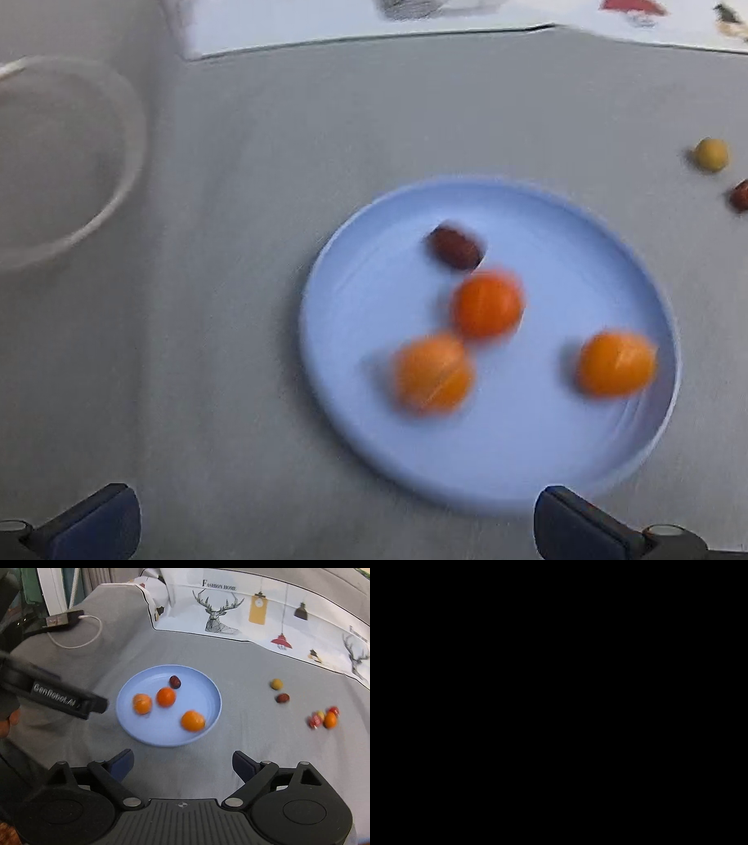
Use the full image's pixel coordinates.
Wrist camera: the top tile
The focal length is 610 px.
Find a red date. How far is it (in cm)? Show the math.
Location: (455, 247)
Endpoints: (429, 233), (481, 262)
Size in pixels = √((481 - 429)² + (262 - 233)²) = 60 px
Physical size ≈ 3.3 cm
Depth = focal length × physical size / size in pixels = 610 × 3.3 / 60 = 33.5 cm
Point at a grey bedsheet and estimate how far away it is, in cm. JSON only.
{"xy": [196, 305], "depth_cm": 33.3}
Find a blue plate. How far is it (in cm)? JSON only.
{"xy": [360, 420], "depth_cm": 28.7}
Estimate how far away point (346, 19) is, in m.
0.493
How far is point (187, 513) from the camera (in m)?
0.272
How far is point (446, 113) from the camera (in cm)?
42.4
